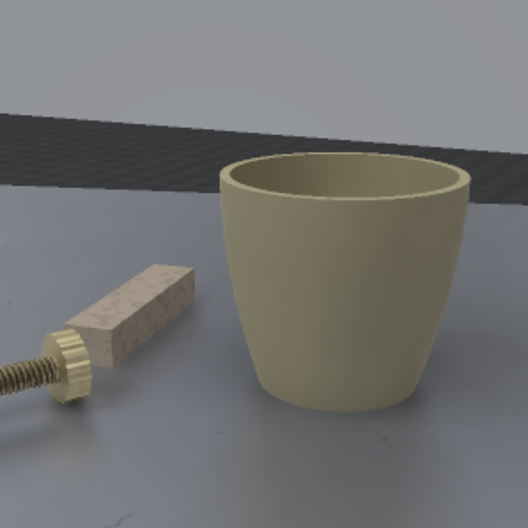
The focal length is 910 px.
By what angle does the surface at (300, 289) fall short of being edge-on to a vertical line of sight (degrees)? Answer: approx. 8 deg
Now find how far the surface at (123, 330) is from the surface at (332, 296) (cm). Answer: approx. 7.6 cm
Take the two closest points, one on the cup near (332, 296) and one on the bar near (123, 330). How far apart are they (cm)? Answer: approx. 3.6 cm
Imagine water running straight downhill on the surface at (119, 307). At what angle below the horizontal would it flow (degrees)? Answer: approx. 0 deg
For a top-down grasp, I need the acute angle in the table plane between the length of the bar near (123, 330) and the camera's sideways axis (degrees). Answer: approx. 72 deg
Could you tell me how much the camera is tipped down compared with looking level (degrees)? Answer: approx. 17 deg
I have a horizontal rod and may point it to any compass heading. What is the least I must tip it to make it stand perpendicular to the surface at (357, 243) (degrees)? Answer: approx. 5 deg
